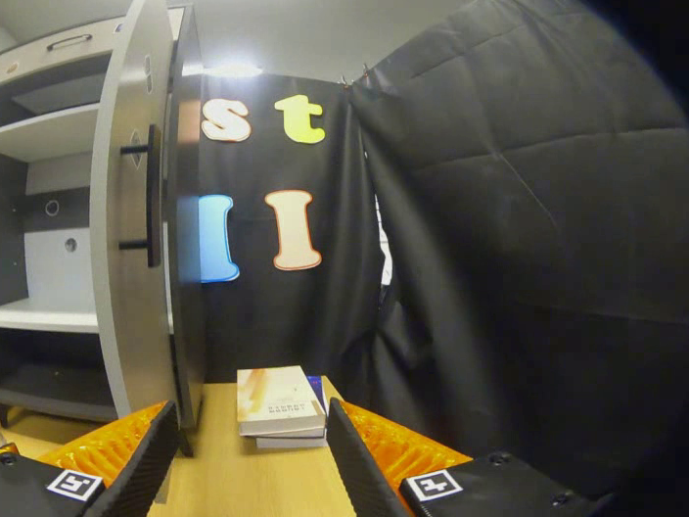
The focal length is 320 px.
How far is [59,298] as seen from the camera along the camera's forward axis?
22.26 inches

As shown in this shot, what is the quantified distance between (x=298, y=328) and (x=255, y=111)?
941 millimetres

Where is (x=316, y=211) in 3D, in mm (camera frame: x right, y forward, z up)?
(-94, 1096, 186)

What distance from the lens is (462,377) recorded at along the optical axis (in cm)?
76.8

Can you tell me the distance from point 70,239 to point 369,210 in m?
0.997

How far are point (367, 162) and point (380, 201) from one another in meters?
0.199

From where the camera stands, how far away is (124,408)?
0.204 metres

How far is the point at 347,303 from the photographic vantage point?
1.109 m

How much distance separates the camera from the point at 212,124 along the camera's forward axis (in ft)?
3.102

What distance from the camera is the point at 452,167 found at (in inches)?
31.47

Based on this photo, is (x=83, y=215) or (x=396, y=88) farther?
(x=396, y=88)

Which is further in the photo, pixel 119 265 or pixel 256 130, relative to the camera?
pixel 256 130

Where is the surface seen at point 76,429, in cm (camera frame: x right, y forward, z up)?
(-57.9, 41.4, -46.0)

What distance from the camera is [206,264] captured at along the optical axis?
0.819 m

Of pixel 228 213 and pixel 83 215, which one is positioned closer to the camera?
pixel 83 215

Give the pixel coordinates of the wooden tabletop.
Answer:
[238, 511]

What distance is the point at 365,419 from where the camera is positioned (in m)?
0.124

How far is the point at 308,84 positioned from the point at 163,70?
1.004 m
